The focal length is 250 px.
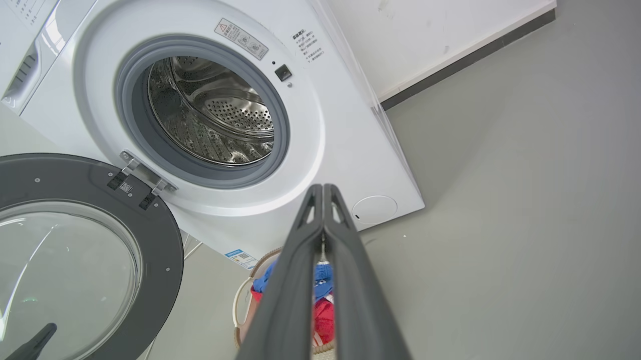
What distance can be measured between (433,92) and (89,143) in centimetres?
107.6

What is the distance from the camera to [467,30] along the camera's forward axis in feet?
2.825

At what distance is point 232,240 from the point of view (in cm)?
72.6

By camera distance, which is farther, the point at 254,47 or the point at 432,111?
the point at 432,111

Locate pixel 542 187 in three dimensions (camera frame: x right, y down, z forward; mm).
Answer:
(489, 22, 523)

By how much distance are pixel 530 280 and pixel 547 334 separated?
0.296 feet

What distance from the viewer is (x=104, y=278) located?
48.2 cm

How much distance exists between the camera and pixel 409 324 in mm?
498

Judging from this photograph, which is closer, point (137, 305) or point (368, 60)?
point (137, 305)

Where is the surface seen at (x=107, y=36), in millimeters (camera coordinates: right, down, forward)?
(-342, -230, 387)

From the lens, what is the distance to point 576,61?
67.2 centimetres

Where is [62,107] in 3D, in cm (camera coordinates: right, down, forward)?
(-49.8, -13.7, 46.2)

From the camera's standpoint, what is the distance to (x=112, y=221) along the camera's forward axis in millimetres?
498

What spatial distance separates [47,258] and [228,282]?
0.578 meters

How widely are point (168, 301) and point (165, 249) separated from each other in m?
0.120

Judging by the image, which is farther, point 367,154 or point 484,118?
point 484,118

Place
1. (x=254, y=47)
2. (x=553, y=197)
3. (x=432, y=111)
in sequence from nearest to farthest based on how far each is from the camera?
1. (x=254, y=47)
2. (x=553, y=197)
3. (x=432, y=111)

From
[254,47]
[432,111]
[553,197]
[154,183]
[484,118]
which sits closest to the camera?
[254,47]

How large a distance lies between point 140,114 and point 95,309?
401mm

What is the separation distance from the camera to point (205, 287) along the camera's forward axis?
0.990 metres

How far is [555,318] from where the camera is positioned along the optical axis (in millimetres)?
379

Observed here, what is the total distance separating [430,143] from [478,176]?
0.210 m

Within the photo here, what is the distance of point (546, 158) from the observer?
0.555 metres
